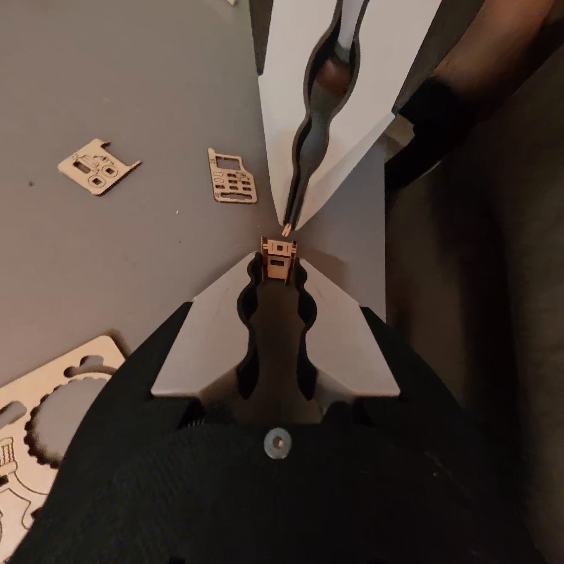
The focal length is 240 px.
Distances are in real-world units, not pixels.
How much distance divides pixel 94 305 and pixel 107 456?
8.5cm

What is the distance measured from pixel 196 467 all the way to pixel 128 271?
0.11 m

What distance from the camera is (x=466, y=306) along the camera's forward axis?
6.92 inches

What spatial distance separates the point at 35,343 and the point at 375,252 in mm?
215

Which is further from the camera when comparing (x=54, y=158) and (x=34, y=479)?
(x=54, y=158)

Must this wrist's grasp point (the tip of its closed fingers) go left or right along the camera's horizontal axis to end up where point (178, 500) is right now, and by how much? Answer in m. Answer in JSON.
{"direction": "left", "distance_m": 0.019}

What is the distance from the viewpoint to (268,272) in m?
0.15

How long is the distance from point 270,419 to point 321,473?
0.10m

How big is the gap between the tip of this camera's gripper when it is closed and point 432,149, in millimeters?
299

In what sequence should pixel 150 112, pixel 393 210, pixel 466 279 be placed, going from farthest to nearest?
1. pixel 393 210
2. pixel 466 279
3. pixel 150 112

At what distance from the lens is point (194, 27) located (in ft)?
0.57

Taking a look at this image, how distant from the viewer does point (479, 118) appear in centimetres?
24.6

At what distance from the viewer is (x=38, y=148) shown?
11.8 centimetres

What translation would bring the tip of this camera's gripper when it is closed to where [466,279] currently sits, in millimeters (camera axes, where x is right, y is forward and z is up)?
(141, 28, -13)

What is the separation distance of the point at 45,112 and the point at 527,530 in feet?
1.15

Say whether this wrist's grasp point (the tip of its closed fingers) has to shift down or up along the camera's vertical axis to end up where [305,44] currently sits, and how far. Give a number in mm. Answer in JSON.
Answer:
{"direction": "up", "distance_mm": 81}

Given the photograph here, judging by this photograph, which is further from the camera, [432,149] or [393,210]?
[432,149]

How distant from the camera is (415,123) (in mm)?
276

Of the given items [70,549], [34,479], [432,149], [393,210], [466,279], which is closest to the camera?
[70,549]

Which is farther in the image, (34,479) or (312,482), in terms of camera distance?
(34,479)

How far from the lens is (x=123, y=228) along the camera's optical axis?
125 millimetres

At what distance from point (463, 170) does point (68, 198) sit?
0.29 metres

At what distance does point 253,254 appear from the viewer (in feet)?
0.43

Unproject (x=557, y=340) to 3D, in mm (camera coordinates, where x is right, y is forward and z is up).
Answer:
(150, 129, -32)

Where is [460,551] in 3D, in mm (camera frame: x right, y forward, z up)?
(28, 38, -43)

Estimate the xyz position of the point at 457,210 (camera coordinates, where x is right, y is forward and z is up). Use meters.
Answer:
(0.148, 0.200, 0.060)

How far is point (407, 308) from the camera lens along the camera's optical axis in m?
0.20
